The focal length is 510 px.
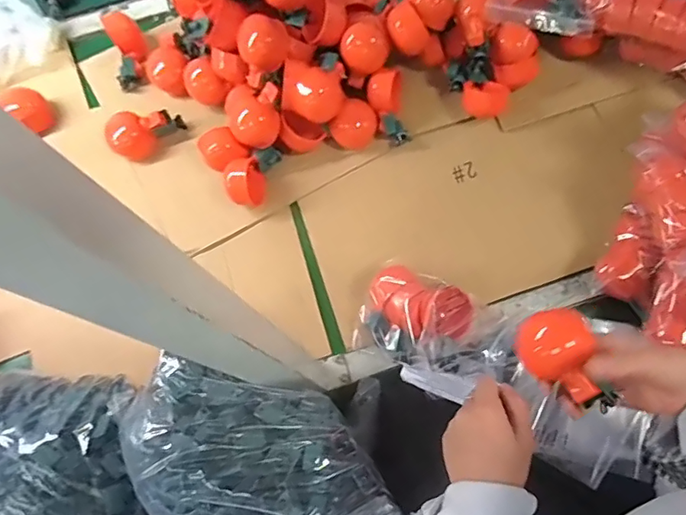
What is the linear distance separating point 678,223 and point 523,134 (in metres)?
0.259

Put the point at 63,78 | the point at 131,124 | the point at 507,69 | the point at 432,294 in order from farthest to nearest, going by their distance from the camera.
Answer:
the point at 63,78 > the point at 131,124 > the point at 507,69 > the point at 432,294

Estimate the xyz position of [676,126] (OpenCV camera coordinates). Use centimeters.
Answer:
(39.9, -15.8, 57.7)

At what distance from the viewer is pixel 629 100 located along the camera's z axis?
0.708m

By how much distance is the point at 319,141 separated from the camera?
752mm

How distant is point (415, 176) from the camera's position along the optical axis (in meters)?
0.735

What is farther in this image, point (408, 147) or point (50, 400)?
point (408, 147)

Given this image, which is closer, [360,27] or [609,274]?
[609,274]

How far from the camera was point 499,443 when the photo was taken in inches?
15.32

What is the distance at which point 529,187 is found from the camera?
691 millimetres

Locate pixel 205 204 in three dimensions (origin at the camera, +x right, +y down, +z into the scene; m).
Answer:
(-0.187, -0.071, 0.772)

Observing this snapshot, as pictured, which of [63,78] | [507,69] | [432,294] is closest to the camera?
[432,294]

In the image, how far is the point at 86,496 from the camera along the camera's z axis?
0.549 metres

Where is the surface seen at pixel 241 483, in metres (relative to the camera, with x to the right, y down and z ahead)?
(-0.090, 0.206, 0.463)

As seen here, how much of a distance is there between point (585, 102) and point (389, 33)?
11.64 inches

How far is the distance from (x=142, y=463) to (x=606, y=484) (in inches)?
19.47

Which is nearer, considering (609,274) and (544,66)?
(609,274)

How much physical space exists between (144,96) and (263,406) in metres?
0.557

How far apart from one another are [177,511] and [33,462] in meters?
0.176

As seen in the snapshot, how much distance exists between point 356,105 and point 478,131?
17.5 centimetres

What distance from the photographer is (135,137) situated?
30.85 inches

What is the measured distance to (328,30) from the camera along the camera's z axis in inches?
27.79

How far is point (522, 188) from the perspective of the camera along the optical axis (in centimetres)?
69.4
